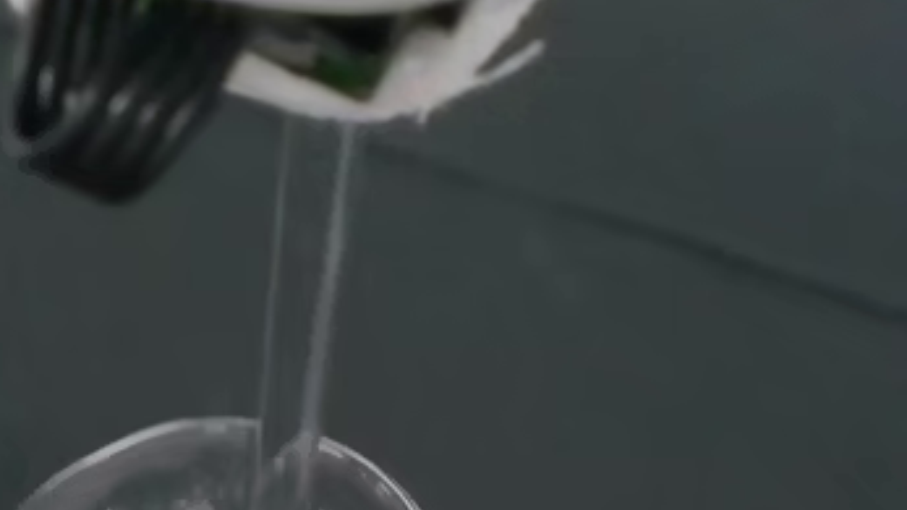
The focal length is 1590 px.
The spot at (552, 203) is 0 centimetres above the tabletop.
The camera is 29 centimetres above the tabletop.
